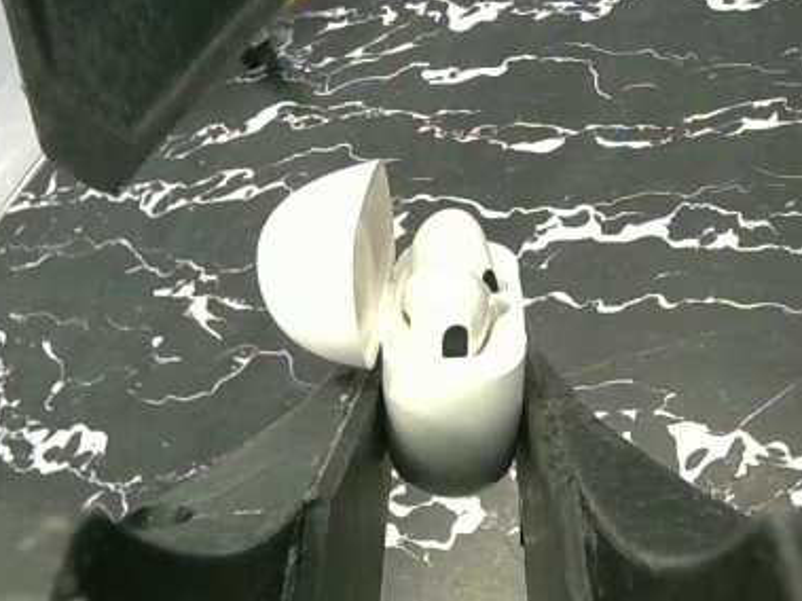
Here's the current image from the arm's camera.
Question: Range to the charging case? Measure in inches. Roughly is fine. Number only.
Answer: 4

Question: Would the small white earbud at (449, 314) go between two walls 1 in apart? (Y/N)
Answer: Y

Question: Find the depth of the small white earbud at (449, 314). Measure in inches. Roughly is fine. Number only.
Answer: 4

